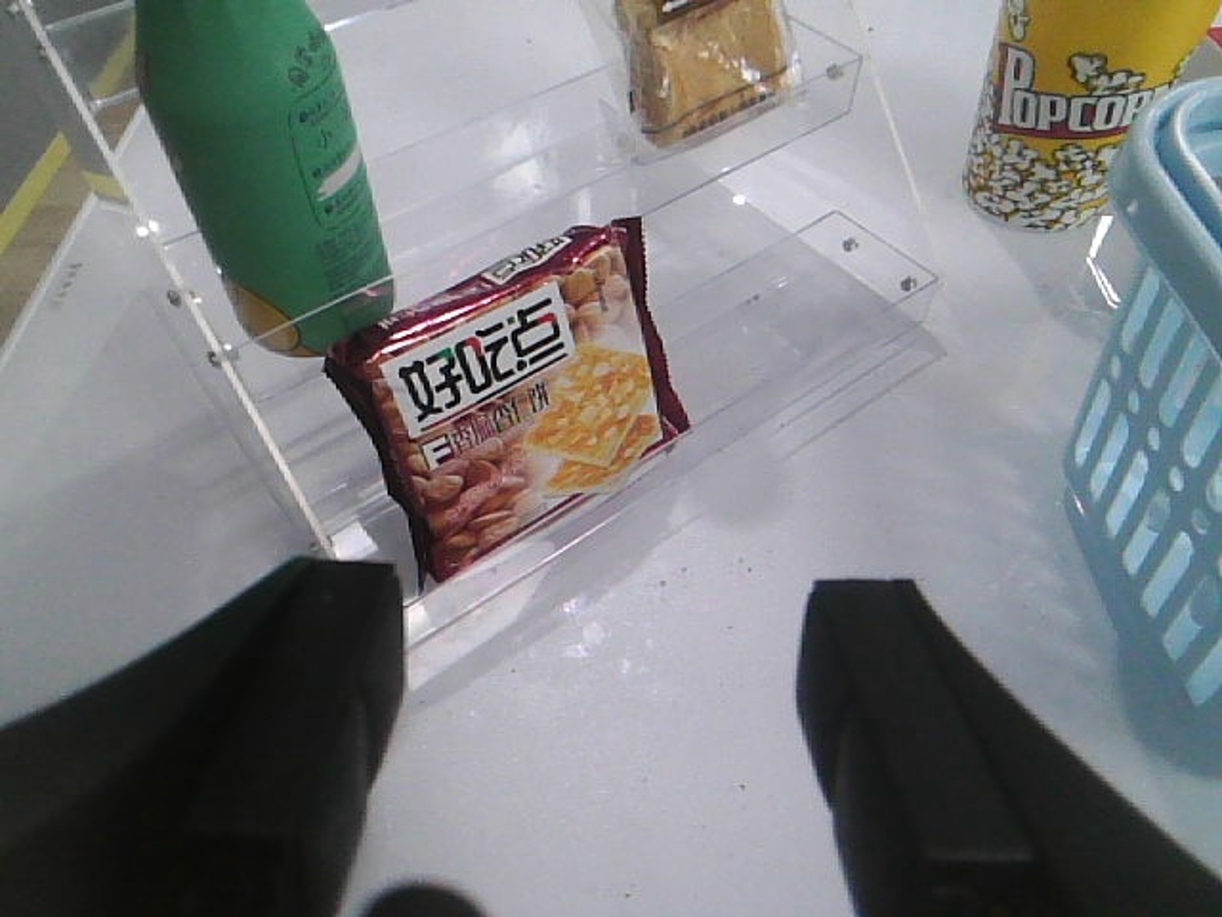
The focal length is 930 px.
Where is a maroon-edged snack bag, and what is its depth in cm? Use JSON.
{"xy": [510, 396], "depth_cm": 38.5}
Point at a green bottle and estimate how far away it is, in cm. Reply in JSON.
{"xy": [239, 81], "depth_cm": 30.0}
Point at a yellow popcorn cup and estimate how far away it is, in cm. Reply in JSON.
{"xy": [1075, 65], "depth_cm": 49.6}
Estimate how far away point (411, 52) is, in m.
0.75
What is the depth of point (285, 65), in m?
0.30
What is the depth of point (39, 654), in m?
0.41
